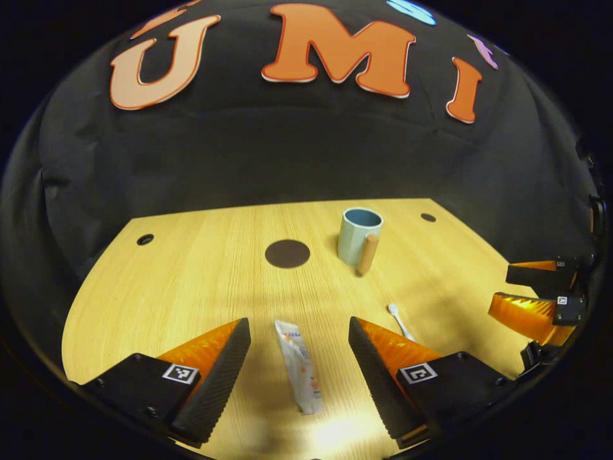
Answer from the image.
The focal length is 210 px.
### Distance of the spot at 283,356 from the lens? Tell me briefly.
I'd estimate 0.185m.

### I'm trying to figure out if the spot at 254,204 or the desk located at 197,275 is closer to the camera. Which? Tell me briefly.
Pretty sure it's the desk located at 197,275.

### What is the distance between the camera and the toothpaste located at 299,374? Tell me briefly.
The toothpaste located at 299,374 sits about 0.163m away.

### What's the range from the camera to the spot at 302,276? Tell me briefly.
Looks like 0.292m.

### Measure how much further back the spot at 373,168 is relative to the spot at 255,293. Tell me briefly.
Depth difference is 0.227m.

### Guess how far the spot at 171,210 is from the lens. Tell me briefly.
The spot at 171,210 sits about 0.456m away.

